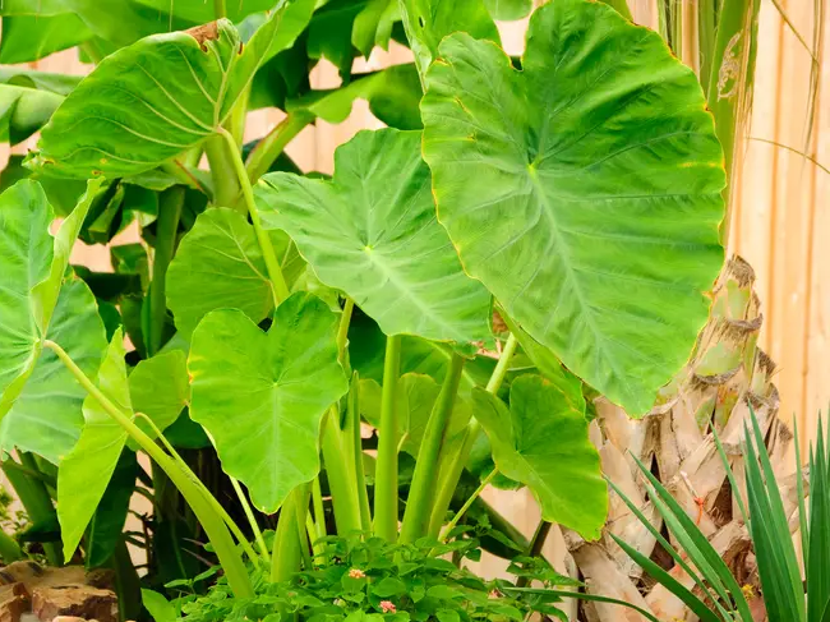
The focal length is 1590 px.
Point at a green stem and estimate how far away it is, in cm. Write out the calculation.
Pixel: (179, 480)
Endpoints: (51, 340), (253, 593)
Size in pixels = √((253 − 51)² + (593 − 340)²) = 324 px
Actual size ≈ 43.2 cm
Depth = focal length × actual size ÷ size in pixels = 1590 × 43.2 ÷ 324 = 212.0 cm
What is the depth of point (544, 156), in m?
1.961
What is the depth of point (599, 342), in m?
1.831
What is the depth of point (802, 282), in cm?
316.0
